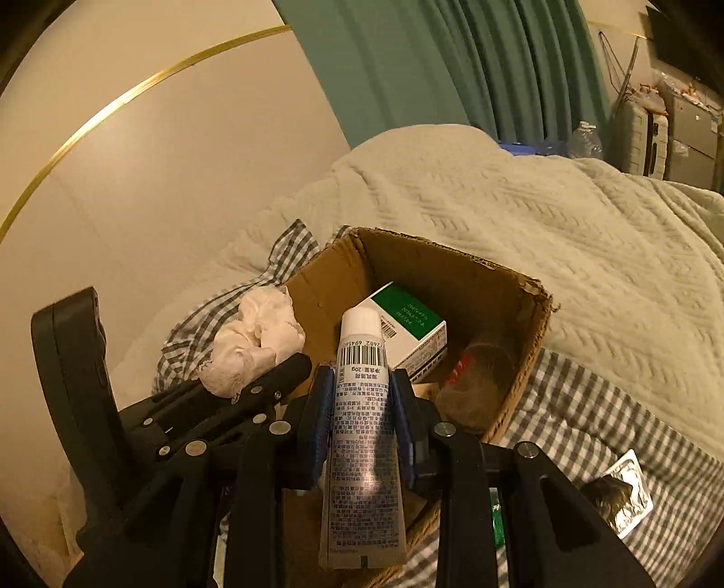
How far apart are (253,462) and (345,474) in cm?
4.1

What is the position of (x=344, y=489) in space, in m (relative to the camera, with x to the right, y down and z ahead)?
(-0.006, 0.067, 0.081)

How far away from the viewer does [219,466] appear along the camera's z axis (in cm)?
6.0

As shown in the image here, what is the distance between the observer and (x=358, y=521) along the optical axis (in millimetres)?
73

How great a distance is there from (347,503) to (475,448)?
4.9 cm

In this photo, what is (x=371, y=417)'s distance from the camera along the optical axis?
0.324ft

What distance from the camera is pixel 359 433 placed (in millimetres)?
94

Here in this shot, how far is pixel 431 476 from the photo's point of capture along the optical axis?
0.06 metres

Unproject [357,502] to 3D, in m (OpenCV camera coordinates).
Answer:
(-0.001, 0.070, 0.077)

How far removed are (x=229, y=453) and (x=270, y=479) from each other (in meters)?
0.02

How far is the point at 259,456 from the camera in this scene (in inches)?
2.40

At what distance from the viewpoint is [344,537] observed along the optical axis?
70mm

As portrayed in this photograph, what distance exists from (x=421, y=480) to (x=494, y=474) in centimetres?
2.1

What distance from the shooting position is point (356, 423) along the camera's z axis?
0.10m
